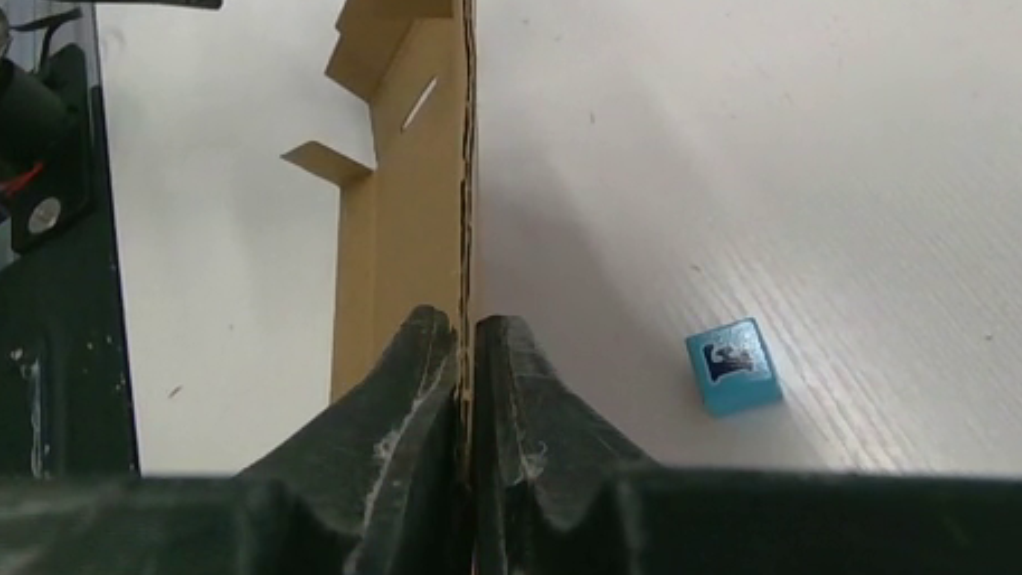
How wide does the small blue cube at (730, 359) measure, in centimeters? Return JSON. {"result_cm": 3.0}
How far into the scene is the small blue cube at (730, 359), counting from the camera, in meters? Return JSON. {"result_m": 0.340}
